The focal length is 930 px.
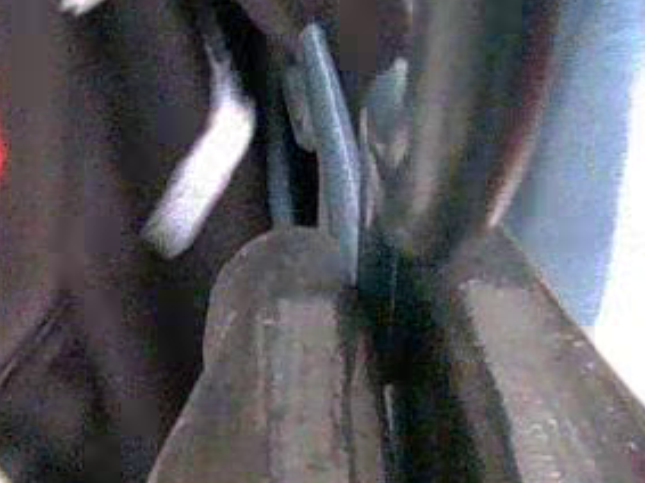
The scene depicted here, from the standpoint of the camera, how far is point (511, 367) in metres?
0.06

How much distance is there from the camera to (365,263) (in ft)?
0.26

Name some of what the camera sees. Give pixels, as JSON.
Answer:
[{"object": "thin blue-grey hanger", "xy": [331, 174]}]

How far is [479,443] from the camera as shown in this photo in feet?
0.20

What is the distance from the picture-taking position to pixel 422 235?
71 millimetres

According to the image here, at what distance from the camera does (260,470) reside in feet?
0.19

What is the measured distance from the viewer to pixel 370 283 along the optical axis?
7.8cm

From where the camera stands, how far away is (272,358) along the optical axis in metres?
0.07

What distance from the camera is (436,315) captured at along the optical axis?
70 mm
